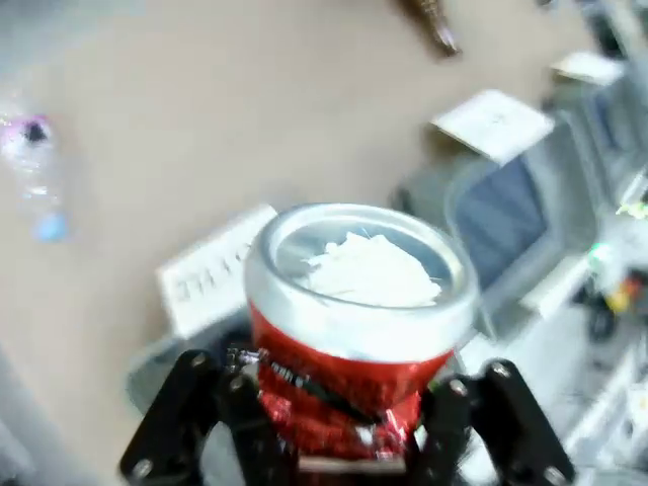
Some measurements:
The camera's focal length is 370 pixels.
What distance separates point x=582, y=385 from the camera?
Around 83.5 centimetres.

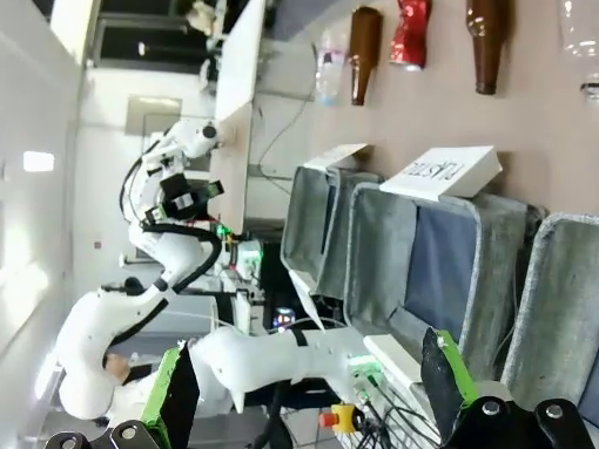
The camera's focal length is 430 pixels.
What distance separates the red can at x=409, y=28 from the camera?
Around 60.6 centimetres.

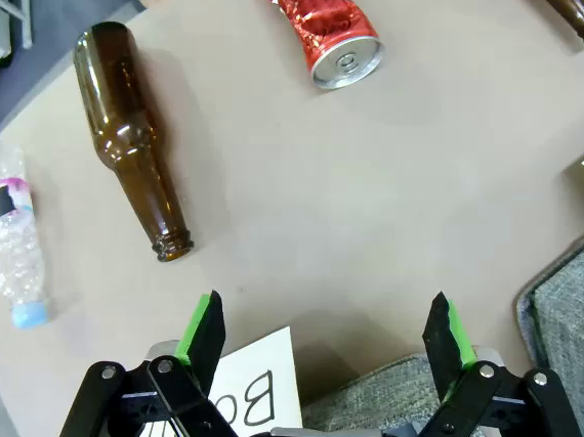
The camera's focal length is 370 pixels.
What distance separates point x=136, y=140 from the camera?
Around 23.0 centimetres.

